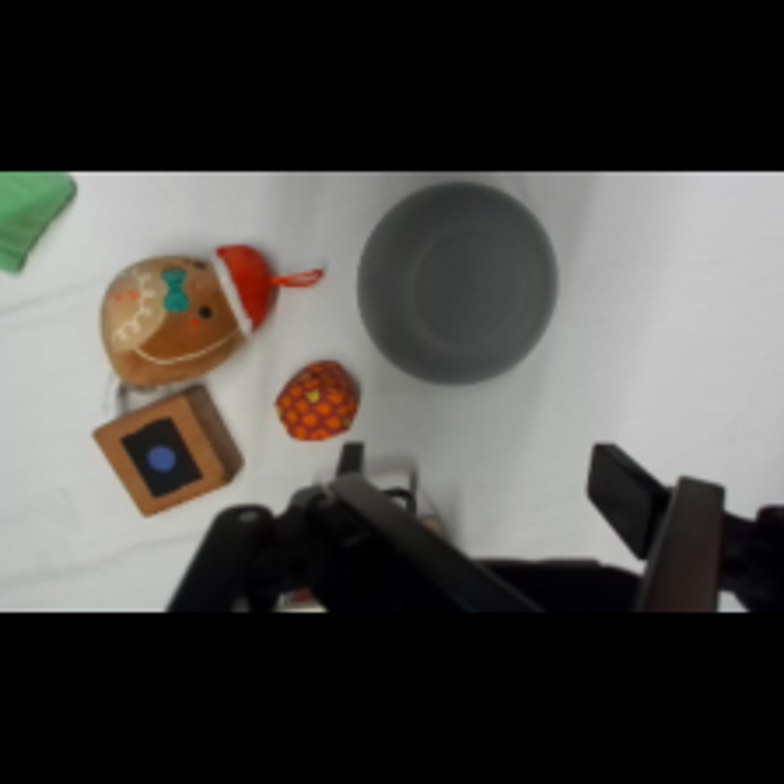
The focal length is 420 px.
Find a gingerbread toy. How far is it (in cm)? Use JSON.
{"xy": [176, 316], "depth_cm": 29.9}
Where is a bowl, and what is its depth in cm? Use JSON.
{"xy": [460, 281], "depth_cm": 32.0}
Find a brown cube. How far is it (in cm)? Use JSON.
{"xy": [166, 449], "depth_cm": 36.2}
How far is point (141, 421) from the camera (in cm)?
35.6
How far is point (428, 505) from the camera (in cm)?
42.2
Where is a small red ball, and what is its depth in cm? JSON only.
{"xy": [316, 400], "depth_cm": 34.4}
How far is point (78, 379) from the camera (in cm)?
38.0
